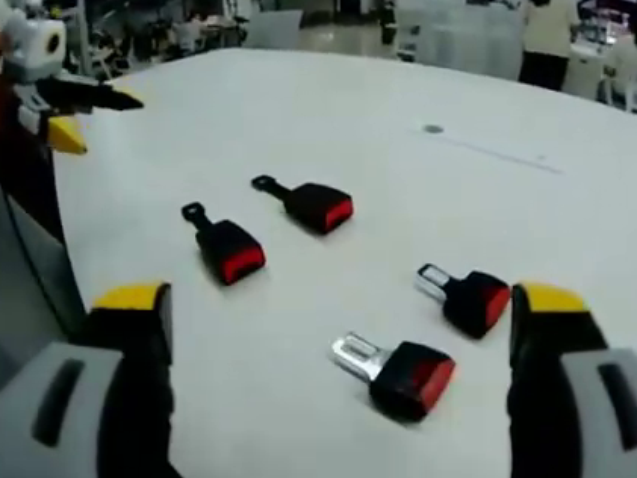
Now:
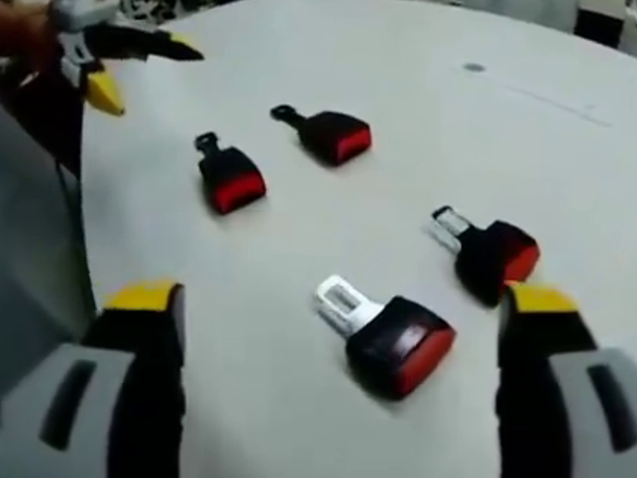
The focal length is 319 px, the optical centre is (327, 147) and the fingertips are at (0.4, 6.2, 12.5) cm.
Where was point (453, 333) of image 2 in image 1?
[454, 364]
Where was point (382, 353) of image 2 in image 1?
[400, 386]
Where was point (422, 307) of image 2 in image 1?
[427, 347]
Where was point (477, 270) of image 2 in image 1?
[463, 313]
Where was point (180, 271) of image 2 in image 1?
[193, 334]
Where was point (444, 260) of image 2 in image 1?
[432, 309]
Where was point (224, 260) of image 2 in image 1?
[237, 325]
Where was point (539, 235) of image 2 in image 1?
[508, 279]
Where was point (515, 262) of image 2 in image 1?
[492, 304]
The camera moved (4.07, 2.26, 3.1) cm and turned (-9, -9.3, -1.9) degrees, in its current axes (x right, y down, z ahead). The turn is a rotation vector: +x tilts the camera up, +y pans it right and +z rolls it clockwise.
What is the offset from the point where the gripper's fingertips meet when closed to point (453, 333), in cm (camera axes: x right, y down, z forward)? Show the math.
Match in image 1: (454, 364)
Lens distortion: too large to triangulate
Depth by eye ≈ 14.3 cm
Right of the camera ≈ 6.9 cm
Down from the camera ≈ 10.2 cm
Offset = (right, down, depth) - fingertips = (6.9, 10.2, 14.3) - (0.4, 6.2, 12.5) = (6.5, 4.0, 1.8) cm
Is that point where the fingertips would close? no
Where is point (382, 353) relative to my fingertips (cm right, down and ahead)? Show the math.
Match in image 1: (400, 386)
Lens distortion: too large to triangulate
Depth by eye ≈ 13.4 cm
Right of the camera ≈ 2.8 cm
Down from the camera ≈ 10.3 cm
Offset = (right, down, depth) - fingertips = (2.8, 10.3, 13.4) - (0.4, 6.2, 12.5) = (2.4, 4.1, 0.9) cm
Is that point where the fingertips would close? no
